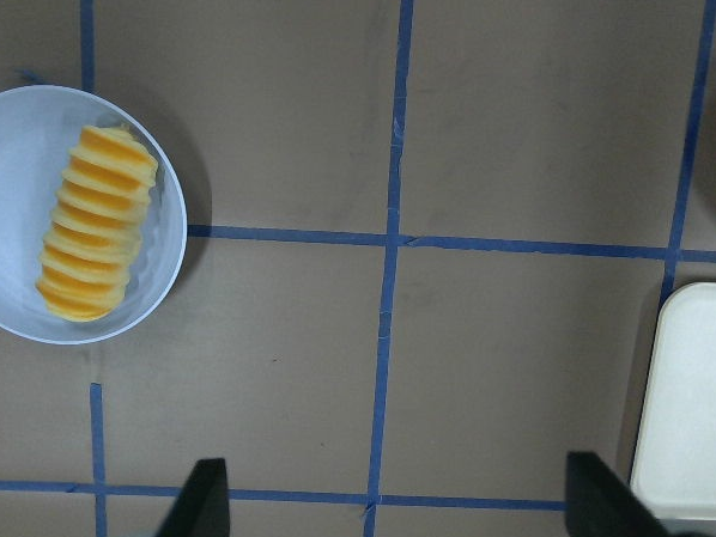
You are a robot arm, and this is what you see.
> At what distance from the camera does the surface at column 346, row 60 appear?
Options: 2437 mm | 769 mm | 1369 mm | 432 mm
432 mm
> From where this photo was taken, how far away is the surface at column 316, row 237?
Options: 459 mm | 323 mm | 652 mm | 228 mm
459 mm
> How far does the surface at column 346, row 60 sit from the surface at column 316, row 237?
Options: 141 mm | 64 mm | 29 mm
141 mm
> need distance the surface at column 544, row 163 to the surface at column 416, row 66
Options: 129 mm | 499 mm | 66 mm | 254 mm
129 mm
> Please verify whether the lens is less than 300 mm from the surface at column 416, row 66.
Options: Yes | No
No
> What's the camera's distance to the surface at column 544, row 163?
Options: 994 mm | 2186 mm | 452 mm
452 mm
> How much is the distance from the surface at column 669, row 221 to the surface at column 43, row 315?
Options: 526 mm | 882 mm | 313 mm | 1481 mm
526 mm
